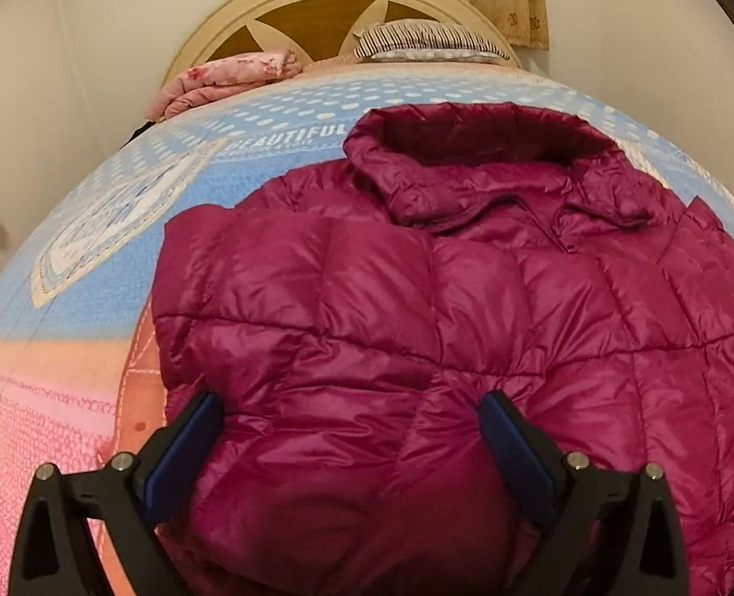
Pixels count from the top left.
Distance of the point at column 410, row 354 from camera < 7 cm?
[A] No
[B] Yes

A

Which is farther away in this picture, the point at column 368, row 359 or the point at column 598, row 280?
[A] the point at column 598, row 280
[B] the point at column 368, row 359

A

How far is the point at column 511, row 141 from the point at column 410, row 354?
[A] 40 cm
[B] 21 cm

B

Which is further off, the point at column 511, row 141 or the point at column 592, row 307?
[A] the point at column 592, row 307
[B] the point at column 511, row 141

B

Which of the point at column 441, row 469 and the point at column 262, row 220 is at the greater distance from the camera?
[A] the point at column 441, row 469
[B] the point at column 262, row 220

B

